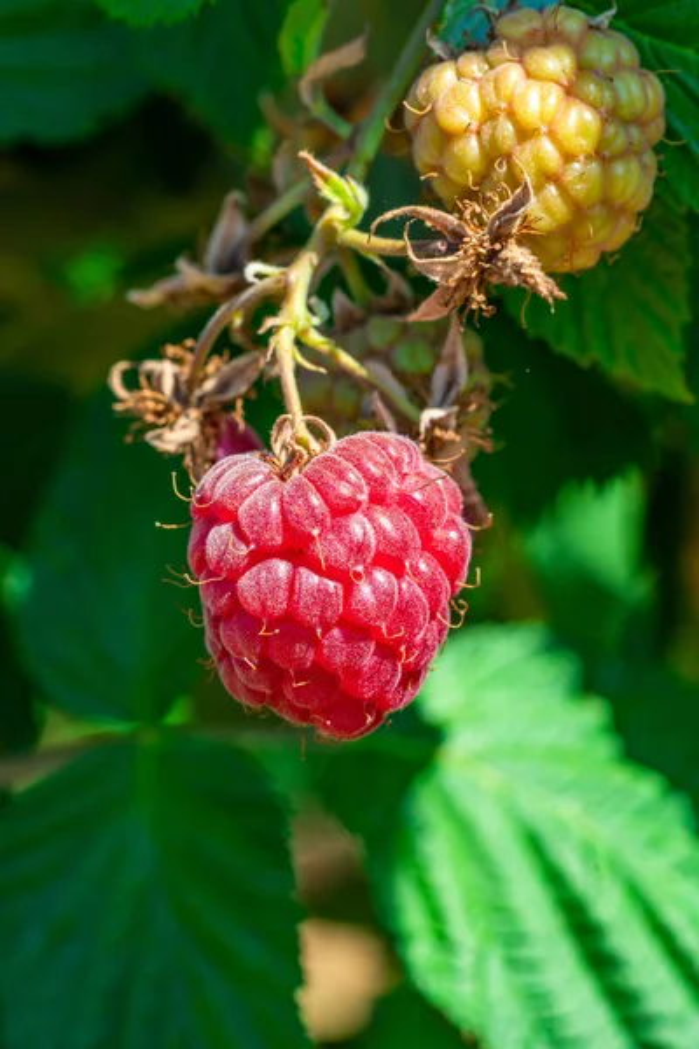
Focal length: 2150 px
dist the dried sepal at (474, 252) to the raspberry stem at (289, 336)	1.5 cm
